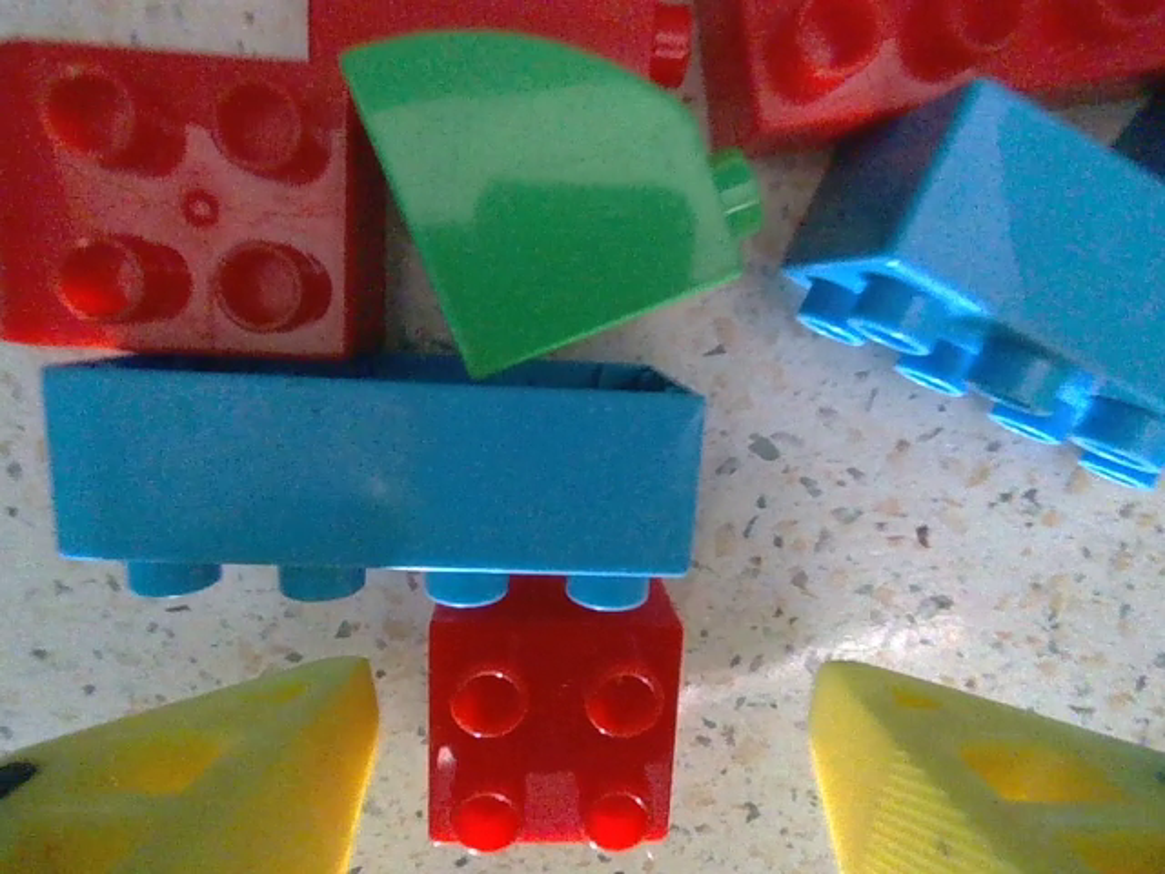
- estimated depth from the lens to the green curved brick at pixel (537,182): 6.5 centimetres
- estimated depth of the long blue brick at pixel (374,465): 6.9 centimetres
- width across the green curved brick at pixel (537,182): 2.8 centimetres
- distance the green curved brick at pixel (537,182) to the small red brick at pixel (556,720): 6.1 centimetres
